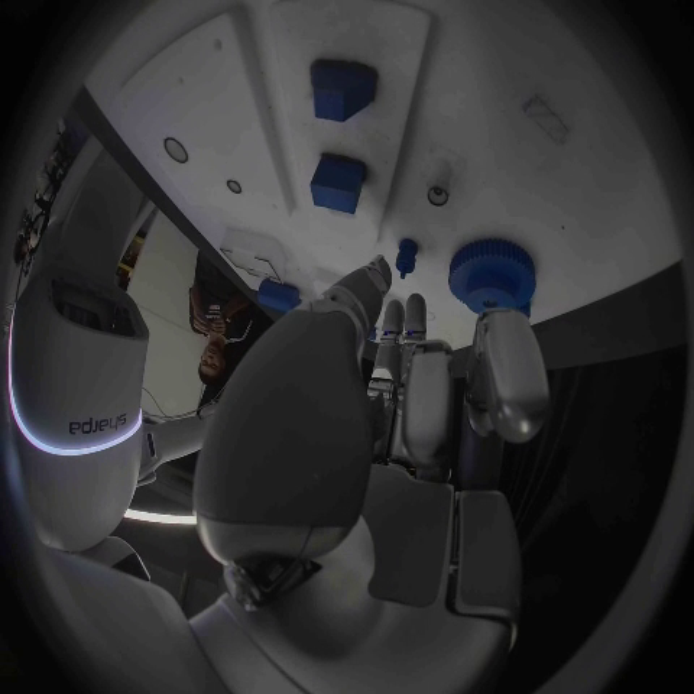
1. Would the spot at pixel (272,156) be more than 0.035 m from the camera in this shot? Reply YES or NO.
YES
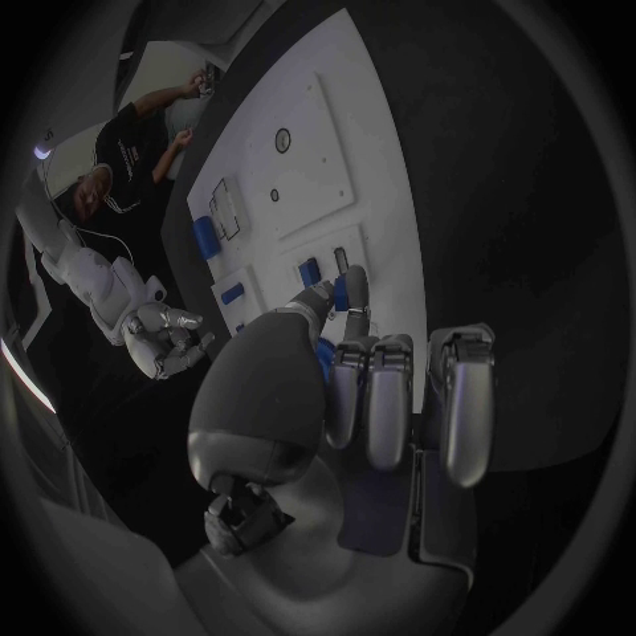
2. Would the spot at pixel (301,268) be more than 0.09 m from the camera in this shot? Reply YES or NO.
YES
